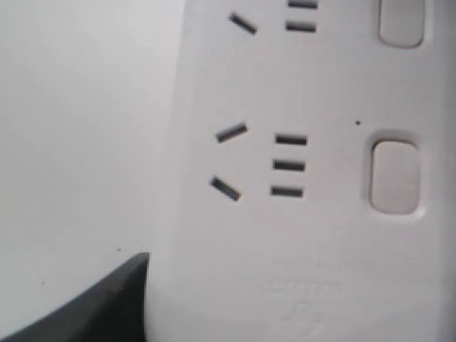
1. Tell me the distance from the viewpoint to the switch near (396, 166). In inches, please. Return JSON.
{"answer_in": 4.3}
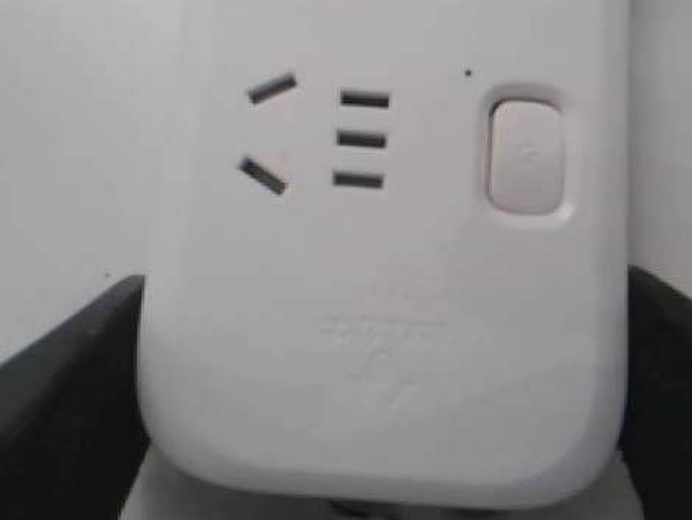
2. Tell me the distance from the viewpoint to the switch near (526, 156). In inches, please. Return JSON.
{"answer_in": 4.3}
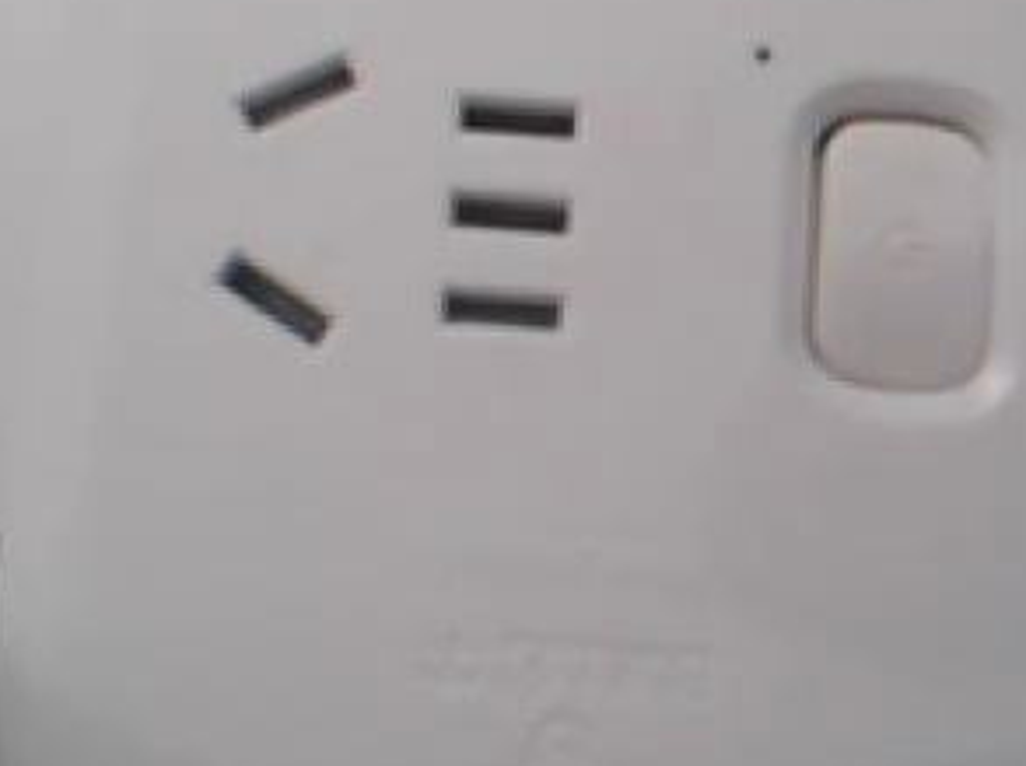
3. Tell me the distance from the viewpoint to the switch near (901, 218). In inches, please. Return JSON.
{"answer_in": 4.3}
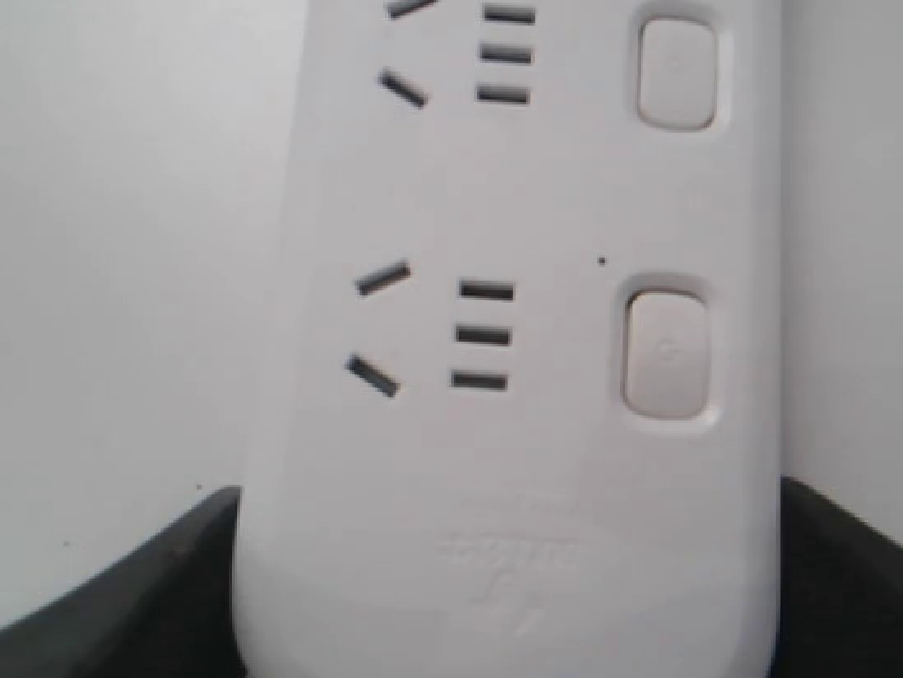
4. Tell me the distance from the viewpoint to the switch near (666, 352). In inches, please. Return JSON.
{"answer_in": 4.3}
